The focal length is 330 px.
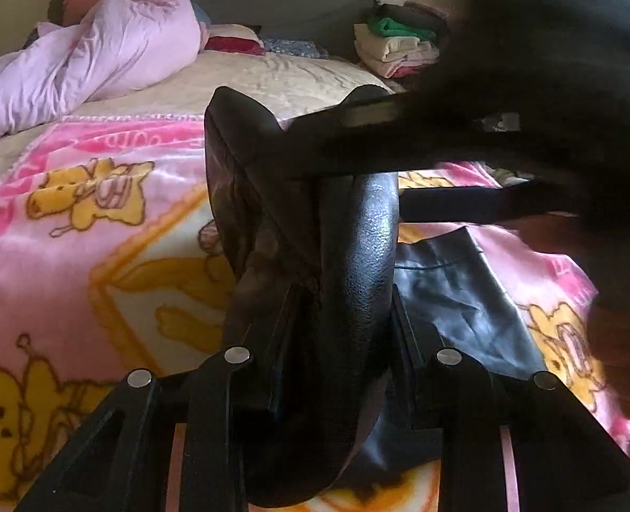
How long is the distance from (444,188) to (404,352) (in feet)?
0.327

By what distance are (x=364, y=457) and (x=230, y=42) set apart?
1696mm

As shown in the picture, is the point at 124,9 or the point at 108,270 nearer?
the point at 108,270

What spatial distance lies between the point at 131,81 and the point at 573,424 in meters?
1.032

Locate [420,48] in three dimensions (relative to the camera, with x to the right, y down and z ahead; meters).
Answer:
(0.527, -1.040, 1.347)

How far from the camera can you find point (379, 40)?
1.417 metres

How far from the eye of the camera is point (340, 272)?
0.101m

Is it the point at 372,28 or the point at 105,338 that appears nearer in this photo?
the point at 105,338

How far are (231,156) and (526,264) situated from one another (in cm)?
49.3

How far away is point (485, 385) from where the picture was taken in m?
0.068

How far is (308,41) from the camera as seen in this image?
1.612 m

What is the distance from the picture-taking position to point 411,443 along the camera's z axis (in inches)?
9.06

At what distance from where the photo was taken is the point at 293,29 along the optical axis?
1554 mm

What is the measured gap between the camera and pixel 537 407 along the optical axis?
0.061 meters

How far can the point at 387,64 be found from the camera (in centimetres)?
140.2

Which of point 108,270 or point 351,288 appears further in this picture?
point 108,270

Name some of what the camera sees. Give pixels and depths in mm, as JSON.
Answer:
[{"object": "lilac duvet", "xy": [94, 53], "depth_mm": 563}]

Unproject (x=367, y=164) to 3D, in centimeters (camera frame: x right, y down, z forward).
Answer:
(1.2, -2.1, 7.1)
